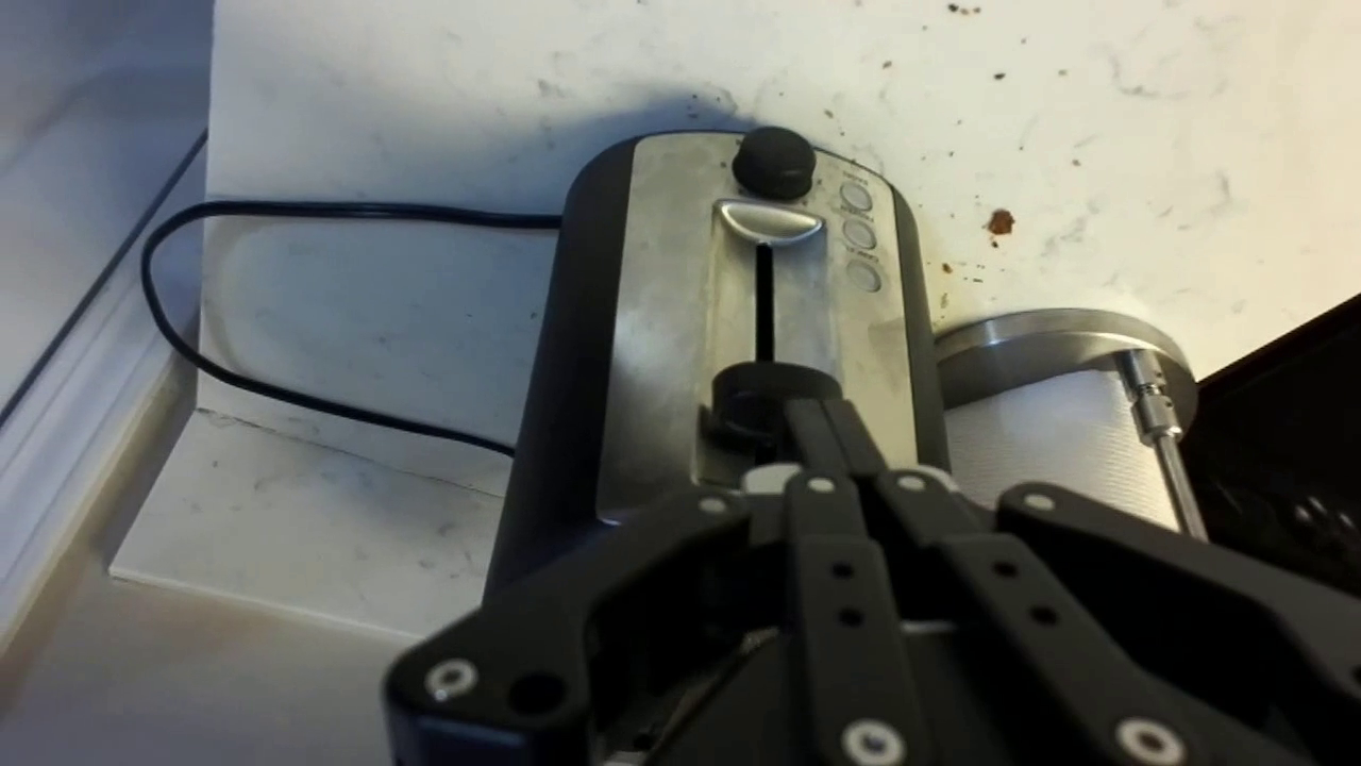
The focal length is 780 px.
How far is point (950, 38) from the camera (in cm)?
27.1
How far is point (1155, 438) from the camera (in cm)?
34.8
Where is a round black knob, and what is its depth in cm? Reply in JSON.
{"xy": [776, 164], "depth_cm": 25.7}
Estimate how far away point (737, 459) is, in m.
0.205
